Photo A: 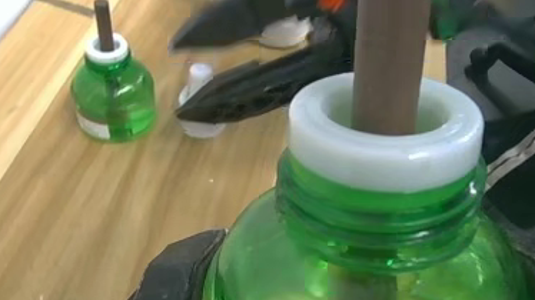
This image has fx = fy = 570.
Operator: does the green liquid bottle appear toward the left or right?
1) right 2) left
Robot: 2) left
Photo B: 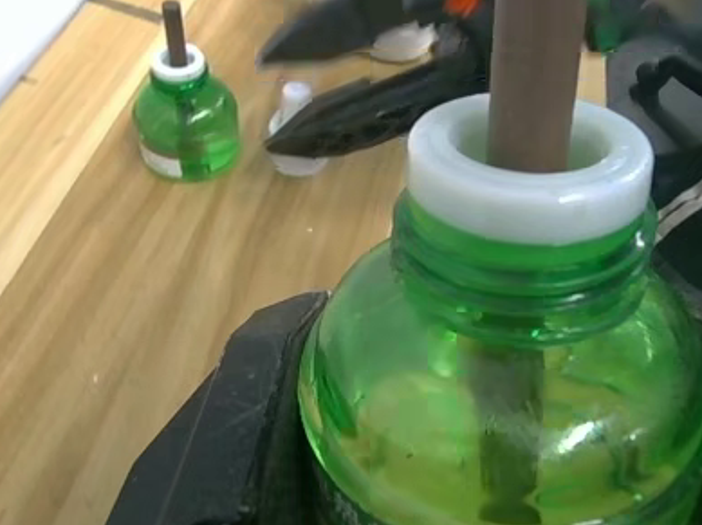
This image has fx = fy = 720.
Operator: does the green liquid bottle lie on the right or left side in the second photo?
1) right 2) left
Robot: 2) left
